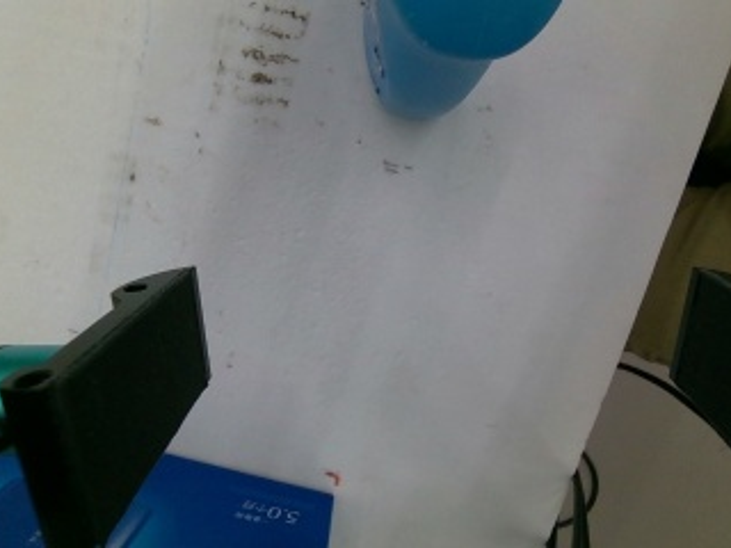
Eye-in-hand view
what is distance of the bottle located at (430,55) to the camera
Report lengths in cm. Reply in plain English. From the viewpoint of this photo, the bottle located at (430,55) is 12.6 cm away.
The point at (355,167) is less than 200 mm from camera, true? no
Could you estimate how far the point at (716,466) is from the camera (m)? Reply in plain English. From where the picture was taken, the point at (716,466) is about 1.052 m away.
